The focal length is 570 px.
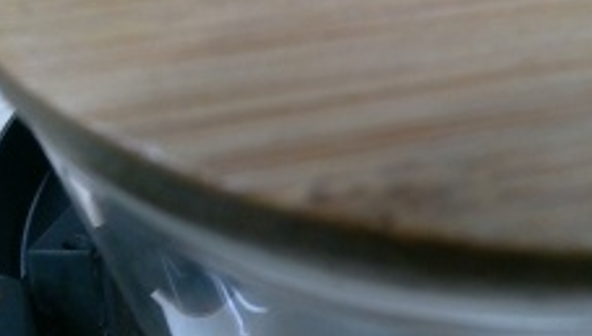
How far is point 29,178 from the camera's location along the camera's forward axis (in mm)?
290

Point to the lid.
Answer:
(415, 40)

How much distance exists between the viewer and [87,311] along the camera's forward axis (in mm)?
75

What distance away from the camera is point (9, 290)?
2.81 inches

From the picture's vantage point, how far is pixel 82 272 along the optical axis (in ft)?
0.245

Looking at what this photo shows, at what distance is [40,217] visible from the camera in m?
0.285

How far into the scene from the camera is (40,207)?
0.949ft
